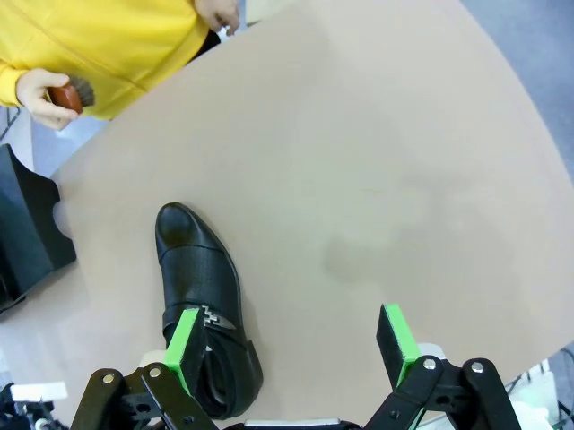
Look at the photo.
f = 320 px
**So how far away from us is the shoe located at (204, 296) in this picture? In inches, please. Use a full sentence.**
The z-distance from the camera to the shoe located at (204, 296) is 13.7 in.

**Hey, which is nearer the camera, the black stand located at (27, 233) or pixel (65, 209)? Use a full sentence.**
In the depth comparison of the black stand located at (27, 233) and pixel (65, 209), the closer one is the black stand located at (27, 233).

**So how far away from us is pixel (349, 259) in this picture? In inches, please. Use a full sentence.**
Measured from the camera, pixel (349, 259) is 14.6 in away.

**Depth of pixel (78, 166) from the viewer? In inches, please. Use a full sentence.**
From the lens, pixel (78, 166) is about 19.3 in away.

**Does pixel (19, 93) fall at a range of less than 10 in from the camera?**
no

